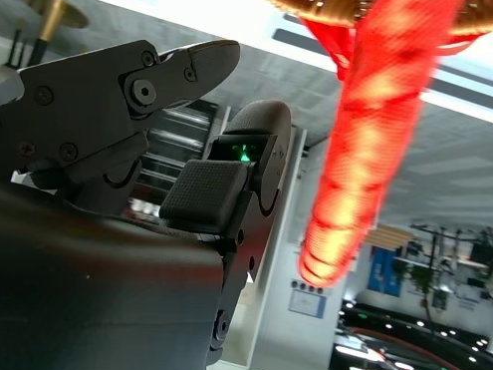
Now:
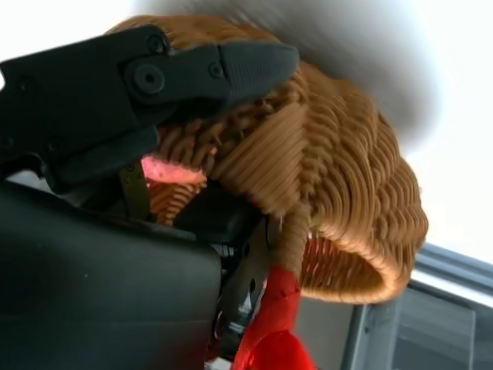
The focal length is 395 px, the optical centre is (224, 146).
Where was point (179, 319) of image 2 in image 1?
on the gripper
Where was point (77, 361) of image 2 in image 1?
on the gripper
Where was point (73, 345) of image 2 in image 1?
on the gripper
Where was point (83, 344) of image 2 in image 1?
on the gripper
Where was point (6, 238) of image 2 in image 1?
on the gripper
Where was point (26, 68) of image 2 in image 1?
on the gripper
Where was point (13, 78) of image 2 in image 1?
on the gripper
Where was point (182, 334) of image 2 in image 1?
on the gripper
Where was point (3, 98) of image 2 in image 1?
on the gripper
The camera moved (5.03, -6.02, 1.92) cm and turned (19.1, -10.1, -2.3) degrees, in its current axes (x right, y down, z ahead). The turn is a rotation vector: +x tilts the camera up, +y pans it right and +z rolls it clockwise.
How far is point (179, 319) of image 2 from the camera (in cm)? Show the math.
In image 1: it moves with the camera, so can't triangulate
Depth ~ 7.5 cm
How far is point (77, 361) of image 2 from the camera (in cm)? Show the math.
In image 1: it moves with the camera, so can't triangulate
Depth ~ 6.0 cm
